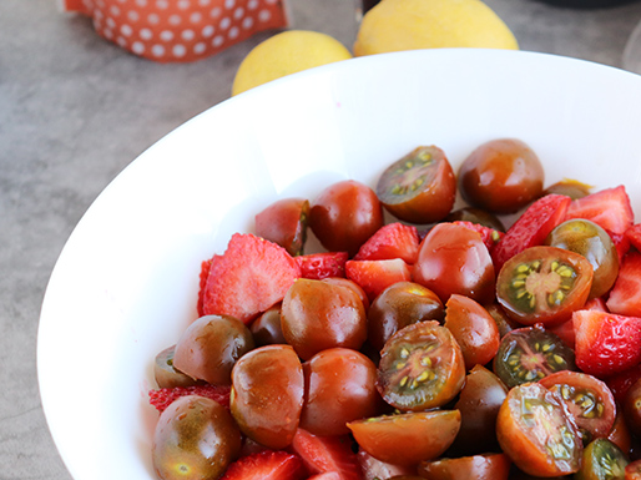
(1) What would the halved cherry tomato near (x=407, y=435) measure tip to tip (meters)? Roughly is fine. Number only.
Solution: 0.03
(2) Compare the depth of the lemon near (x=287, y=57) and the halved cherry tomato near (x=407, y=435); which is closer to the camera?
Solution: halved cherry tomato
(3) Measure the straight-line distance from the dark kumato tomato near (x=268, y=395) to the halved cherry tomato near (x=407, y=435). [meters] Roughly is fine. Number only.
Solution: 0.05
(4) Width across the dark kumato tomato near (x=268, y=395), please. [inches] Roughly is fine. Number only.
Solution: 1
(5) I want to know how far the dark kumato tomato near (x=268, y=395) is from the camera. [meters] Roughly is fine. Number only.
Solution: 0.38
